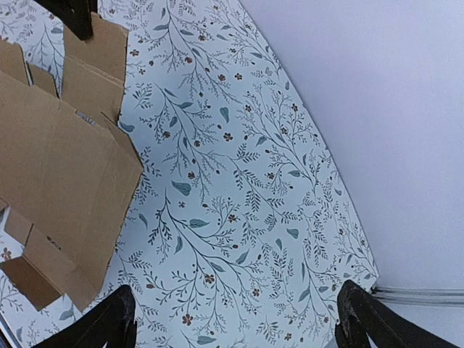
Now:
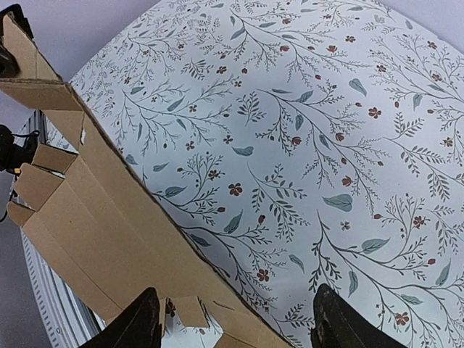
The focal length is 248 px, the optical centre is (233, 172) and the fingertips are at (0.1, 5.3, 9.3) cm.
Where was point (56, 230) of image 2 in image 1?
out of view
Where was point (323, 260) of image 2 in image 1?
[161, 224]
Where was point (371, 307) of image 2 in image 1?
[189, 264]
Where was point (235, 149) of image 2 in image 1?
[121, 123]
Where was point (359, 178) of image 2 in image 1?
[200, 176]
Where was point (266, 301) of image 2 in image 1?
[116, 244]
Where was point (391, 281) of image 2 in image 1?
[205, 251]
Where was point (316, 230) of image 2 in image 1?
[161, 201]
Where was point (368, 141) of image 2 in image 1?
[215, 154]
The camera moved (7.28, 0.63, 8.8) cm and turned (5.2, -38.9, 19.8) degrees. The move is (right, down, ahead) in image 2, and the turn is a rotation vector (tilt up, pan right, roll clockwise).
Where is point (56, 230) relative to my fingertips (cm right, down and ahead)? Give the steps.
Same point in image 1: out of view, so can't triangulate
Estimated depth ≈ 21.4 cm
Right of the camera ≈ -19.0 cm
Down from the camera ≈ 6.2 cm
Offset = (right, down, depth) − fingertips = (-19.0, 6.2, 21.4) − (0.1, 5.3, 9.3) = (-19.1, 0.9, 12.1) cm
Between the fingers? no
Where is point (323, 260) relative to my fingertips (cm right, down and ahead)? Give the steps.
Same point in image 1: (161, 224)
Lens distortion: too large to triangulate
Estimated depth ≈ 23.6 cm
Right of the camera ≈ 9.4 cm
Down from the camera ≈ 9.2 cm
Offset = (right, down, depth) − fingertips = (9.4, 9.2, 23.6) − (0.1, 5.3, 9.3) = (9.3, 3.9, 14.3) cm
Between the fingers? no
